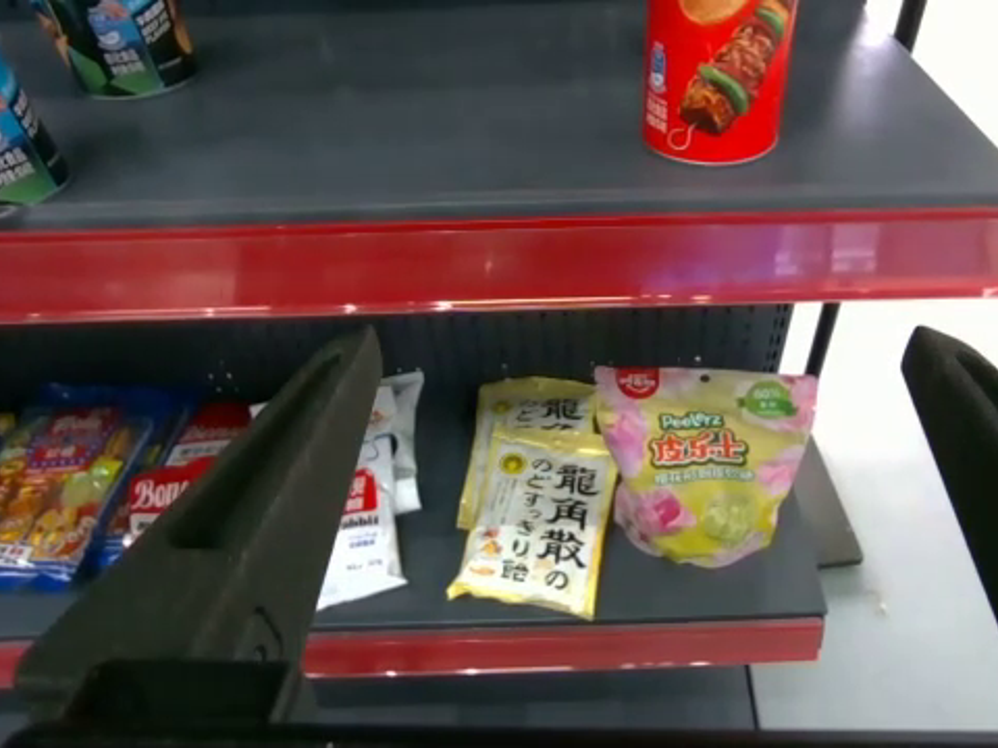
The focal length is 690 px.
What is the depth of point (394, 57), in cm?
43.5
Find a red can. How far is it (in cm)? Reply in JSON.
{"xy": [716, 77], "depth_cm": 28.2}
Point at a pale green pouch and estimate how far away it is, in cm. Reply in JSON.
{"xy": [724, 468], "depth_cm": 57.5}
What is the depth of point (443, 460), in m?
0.72
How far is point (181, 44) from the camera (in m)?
0.41
